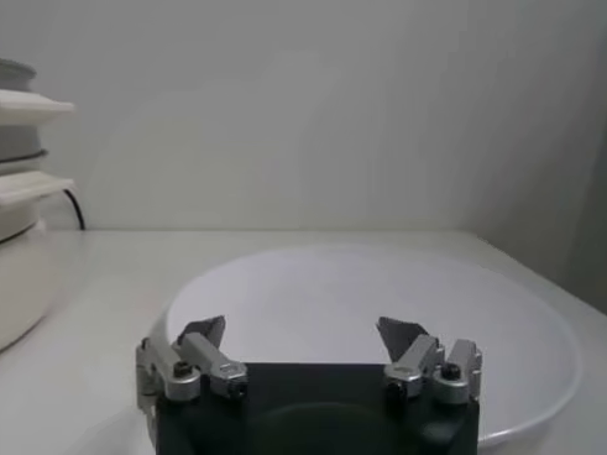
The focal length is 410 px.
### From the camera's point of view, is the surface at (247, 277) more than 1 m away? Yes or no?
No.

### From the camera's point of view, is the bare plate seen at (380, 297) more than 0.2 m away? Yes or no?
Yes.

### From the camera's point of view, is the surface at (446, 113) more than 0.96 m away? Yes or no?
No.

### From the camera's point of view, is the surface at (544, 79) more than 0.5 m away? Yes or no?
Yes.

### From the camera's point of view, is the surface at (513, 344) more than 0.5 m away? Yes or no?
No.

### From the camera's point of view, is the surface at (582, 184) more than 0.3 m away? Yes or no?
Yes.

